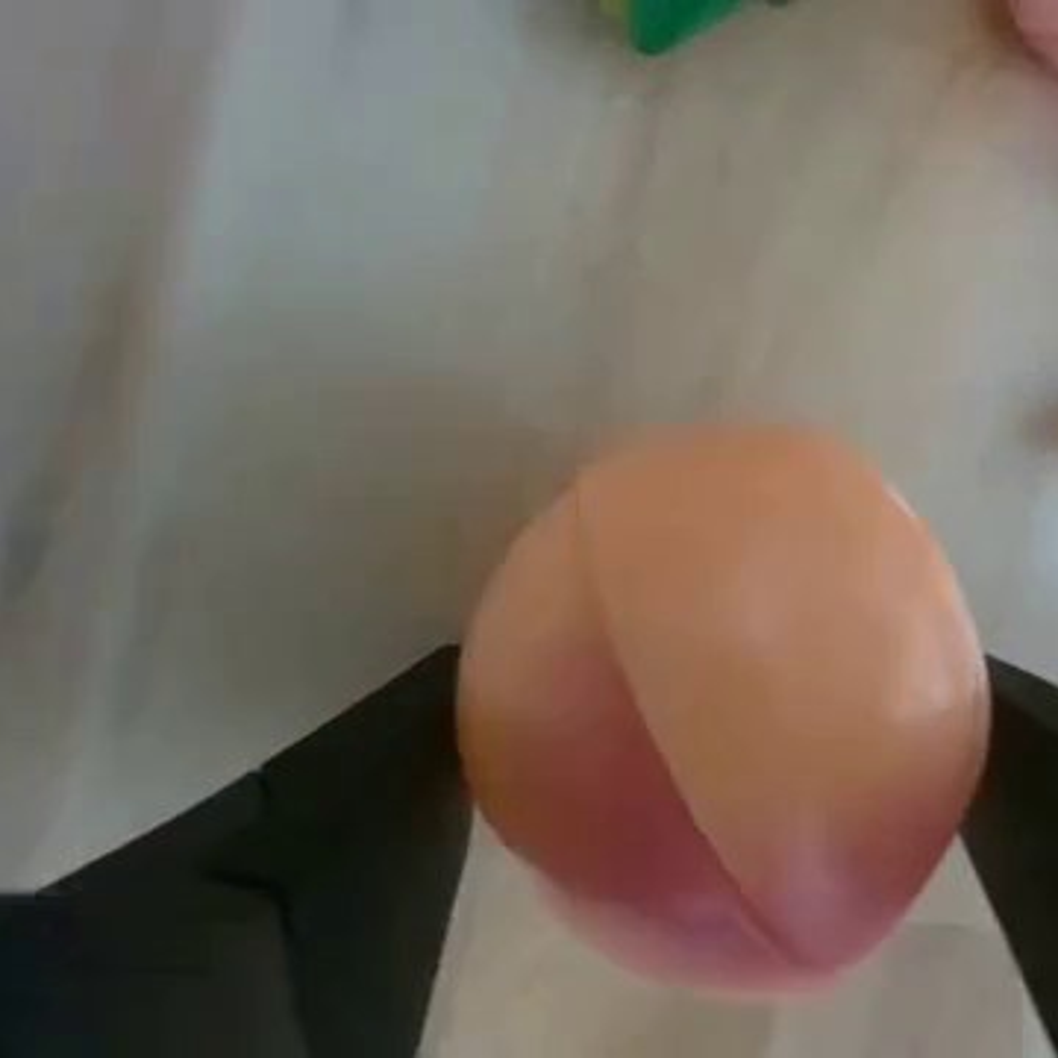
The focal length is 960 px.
<question>If this photo were flipped left to right, which half would the round peach-coloured toy fruit at column 721, row 686 appear in, left or right?</question>
<answer>left</answer>
<question>Hit the round peach-coloured toy fruit at column 721, row 686 sideways toward the farthest side edge of the frame. Which way is that, left or right?</question>
<answer>left</answer>
